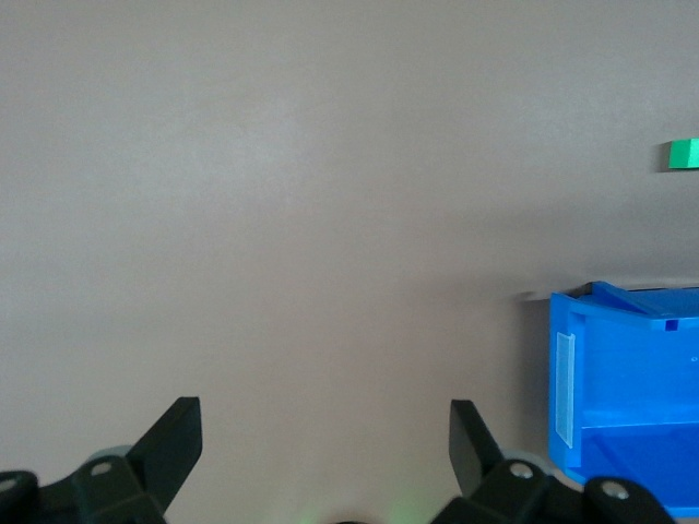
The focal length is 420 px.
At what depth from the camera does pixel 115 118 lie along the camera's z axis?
22.68 inches

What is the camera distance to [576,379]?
0.530 meters

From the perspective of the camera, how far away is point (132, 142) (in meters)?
0.581

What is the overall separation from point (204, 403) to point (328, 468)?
0.219 m

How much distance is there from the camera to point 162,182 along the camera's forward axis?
0.590 m

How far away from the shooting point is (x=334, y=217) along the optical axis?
0.584m

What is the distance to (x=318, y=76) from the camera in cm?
54.8

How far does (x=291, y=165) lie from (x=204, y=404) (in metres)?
0.390

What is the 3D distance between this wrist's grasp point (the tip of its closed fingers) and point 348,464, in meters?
0.554

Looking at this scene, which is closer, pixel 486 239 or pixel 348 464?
pixel 486 239

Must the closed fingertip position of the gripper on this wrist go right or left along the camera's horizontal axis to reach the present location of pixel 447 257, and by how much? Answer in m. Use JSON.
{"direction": "right", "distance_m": 0.141}

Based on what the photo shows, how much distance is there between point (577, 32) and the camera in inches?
20.37

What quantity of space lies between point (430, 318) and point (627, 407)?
317 millimetres

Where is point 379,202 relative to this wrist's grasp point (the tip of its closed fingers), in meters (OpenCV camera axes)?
(0.047, -0.149, 0.411)

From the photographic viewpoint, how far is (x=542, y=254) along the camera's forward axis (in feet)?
1.887

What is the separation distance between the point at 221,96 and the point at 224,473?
1.879 feet

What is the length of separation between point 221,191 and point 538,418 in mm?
566

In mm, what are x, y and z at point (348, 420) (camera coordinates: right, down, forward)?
(-5, 235, 644)

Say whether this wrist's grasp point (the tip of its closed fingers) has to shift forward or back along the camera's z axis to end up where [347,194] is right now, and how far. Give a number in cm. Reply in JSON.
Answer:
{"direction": "forward", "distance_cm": 41.2}

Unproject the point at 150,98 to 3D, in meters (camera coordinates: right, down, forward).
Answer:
(-0.273, -0.227, 0.567)

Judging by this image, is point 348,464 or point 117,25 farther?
point 348,464

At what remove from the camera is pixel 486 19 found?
52.1 cm

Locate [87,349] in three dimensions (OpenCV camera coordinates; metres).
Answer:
(-0.410, 0.129, 0.650)

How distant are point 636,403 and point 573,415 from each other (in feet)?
0.470
